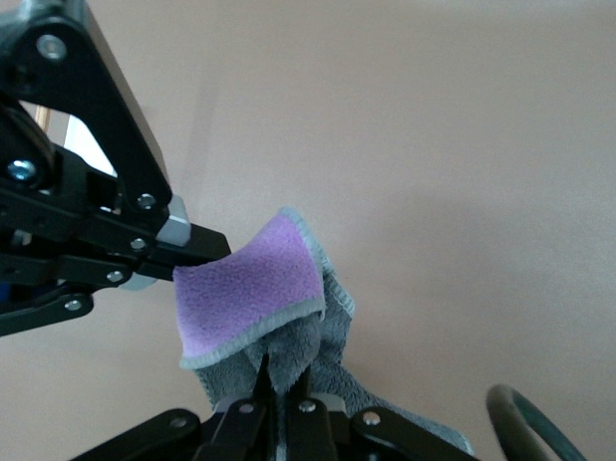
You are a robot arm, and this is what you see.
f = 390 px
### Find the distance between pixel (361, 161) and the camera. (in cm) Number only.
42.4

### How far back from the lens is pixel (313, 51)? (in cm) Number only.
46.0

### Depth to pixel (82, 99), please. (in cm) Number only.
11.2

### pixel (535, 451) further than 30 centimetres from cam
Nope.

